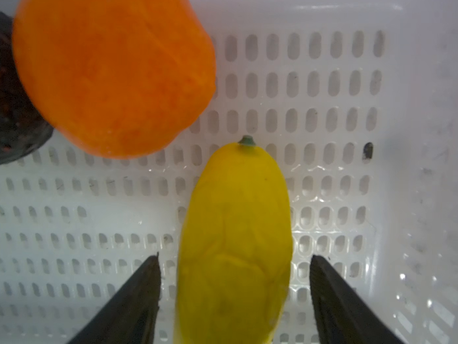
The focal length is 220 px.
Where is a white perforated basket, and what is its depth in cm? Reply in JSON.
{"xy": [397, 50], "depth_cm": 9.9}
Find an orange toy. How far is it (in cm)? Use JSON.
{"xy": [114, 50], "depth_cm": 6.1}
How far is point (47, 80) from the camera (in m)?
0.063
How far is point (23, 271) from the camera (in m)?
0.137
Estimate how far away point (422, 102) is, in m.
0.095
